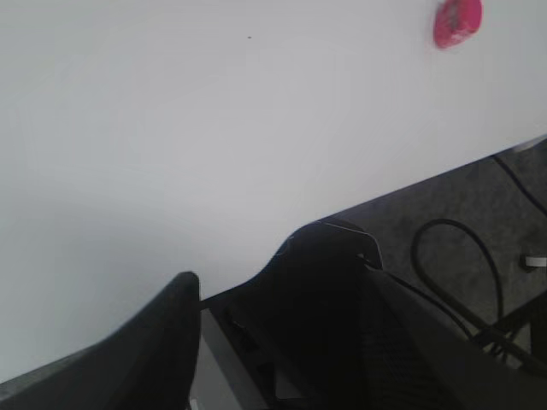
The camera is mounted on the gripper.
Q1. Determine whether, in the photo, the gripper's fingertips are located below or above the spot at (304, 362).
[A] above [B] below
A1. A

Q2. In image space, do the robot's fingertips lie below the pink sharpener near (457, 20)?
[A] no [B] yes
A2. B

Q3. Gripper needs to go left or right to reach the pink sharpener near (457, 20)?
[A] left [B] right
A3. B

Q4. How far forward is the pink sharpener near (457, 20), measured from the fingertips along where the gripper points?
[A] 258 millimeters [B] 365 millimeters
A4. A

